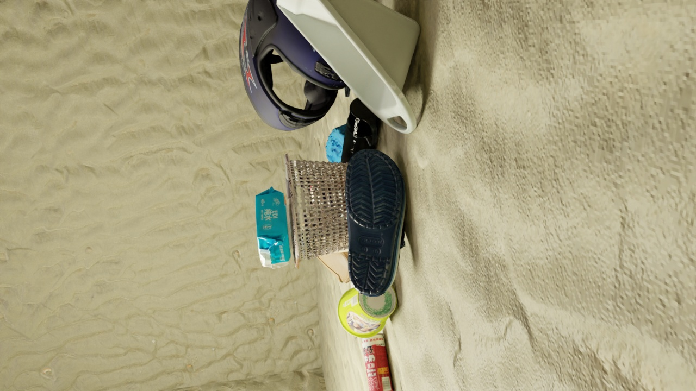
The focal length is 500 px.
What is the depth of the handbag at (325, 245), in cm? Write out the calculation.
Opposite edges: (343, 203), (343, 282)
True size ~ 21.7 cm
Apparent size = 282 - 203 = 79 px
Depth = focal length * true size / apparent size = 500 * 21.7 / 79 = 137.3 cm
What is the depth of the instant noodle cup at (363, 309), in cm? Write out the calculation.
Opposite edges: (337, 308), (396, 308)
True size ~ 11.9 cm
Apparent size = 396 - 337 = 59 px
Depth = focal length * true size / apparent size = 500 * 11.9 / 59 = 100.8 cm
